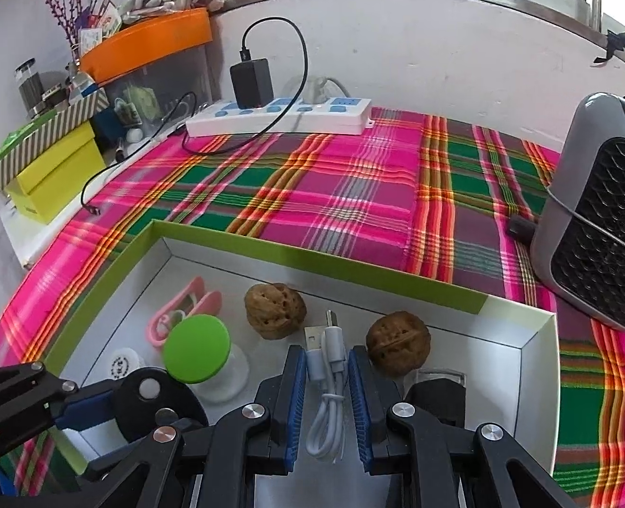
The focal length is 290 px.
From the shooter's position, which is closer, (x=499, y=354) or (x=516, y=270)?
(x=499, y=354)

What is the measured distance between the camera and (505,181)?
0.233 metres

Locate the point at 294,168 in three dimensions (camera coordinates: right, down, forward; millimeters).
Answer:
(-17, -79, 262)

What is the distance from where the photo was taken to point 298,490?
0.301 feet

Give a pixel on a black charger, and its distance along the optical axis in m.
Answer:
(251, 82), 0.320 m

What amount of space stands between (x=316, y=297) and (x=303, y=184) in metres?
0.119

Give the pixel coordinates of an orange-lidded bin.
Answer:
(155, 40)

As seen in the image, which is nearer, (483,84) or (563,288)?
(563,288)

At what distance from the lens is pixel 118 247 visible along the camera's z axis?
0.721ft

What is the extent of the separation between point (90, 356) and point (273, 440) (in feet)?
0.481

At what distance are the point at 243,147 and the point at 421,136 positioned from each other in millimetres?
206

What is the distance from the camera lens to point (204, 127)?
0.361 metres

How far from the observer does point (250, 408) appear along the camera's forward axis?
76 millimetres

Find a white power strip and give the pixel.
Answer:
[278, 115]

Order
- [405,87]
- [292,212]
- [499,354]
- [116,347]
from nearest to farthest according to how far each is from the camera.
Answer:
1. [499,354]
2. [116,347]
3. [292,212]
4. [405,87]

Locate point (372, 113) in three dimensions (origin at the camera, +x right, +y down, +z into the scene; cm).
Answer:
(8.1, -19.6, 36.4)

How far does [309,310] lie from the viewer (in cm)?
15.3

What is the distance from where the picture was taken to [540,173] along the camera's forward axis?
24.6cm

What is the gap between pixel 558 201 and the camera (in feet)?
0.370

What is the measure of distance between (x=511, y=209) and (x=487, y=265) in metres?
0.078
